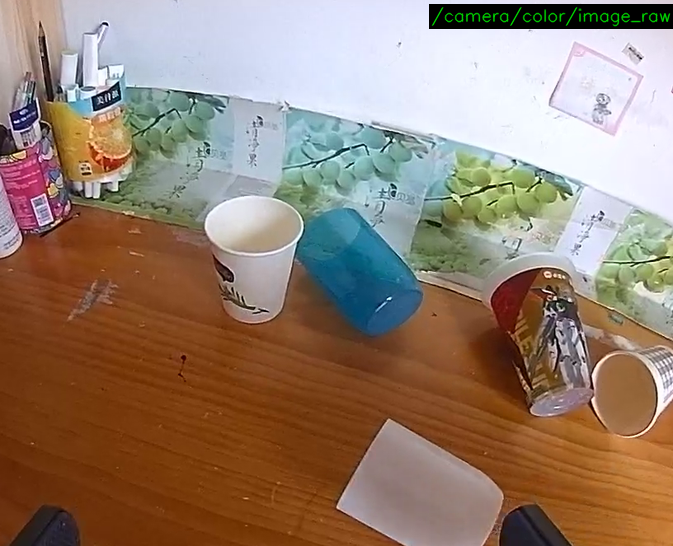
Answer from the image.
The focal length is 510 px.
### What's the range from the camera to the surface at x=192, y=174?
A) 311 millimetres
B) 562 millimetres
B) 562 millimetres

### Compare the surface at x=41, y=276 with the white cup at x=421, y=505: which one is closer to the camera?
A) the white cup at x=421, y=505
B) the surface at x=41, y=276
A) the white cup at x=421, y=505

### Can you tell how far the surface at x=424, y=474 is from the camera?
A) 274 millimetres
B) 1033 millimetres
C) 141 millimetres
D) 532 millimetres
A) 274 millimetres

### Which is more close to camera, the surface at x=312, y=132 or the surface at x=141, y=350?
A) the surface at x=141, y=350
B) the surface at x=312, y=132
A) the surface at x=141, y=350

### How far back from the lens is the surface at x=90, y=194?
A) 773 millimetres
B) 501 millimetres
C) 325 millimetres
B) 501 millimetres

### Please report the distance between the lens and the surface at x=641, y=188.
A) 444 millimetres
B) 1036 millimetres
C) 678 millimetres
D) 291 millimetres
A) 444 millimetres

